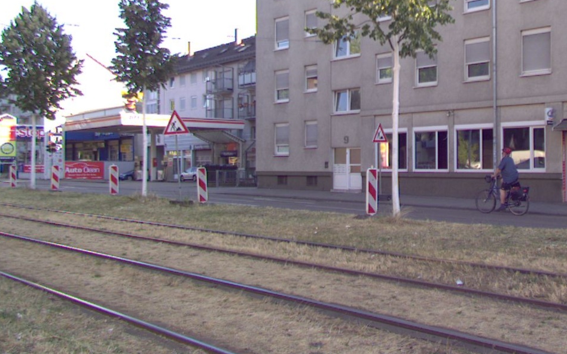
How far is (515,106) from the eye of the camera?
21067 mm

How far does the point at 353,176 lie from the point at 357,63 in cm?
508

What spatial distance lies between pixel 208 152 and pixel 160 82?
4441 cm

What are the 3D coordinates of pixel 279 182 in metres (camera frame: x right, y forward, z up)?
(-0.12, 31.75, -0.28)

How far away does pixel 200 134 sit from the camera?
61026 millimetres

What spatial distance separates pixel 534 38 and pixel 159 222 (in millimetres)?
14422

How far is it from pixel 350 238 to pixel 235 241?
2.19 metres

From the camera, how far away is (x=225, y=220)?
1563 cm

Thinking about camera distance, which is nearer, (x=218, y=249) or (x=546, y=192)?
(x=218, y=249)

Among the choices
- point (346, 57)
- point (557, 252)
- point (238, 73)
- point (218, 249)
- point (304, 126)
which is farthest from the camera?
point (238, 73)

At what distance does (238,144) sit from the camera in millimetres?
59590

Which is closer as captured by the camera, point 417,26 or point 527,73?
point 417,26

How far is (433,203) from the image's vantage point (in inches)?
851

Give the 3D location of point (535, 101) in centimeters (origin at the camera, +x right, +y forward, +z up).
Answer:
(907, 2036, 262)

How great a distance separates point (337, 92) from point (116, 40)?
11.3 meters

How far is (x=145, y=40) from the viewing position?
2093 cm

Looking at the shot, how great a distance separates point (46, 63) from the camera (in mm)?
27950

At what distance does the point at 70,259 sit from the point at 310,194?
19080 millimetres

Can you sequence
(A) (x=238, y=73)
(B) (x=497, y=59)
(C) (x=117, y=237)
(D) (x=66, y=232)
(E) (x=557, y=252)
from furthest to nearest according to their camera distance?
(A) (x=238, y=73), (B) (x=497, y=59), (D) (x=66, y=232), (C) (x=117, y=237), (E) (x=557, y=252)

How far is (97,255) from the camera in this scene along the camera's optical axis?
32.3 feet

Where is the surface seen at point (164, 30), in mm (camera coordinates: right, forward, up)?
(-3875, 20646, 4783)

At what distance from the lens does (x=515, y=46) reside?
20935 millimetres

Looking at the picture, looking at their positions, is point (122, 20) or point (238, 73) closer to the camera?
point (122, 20)
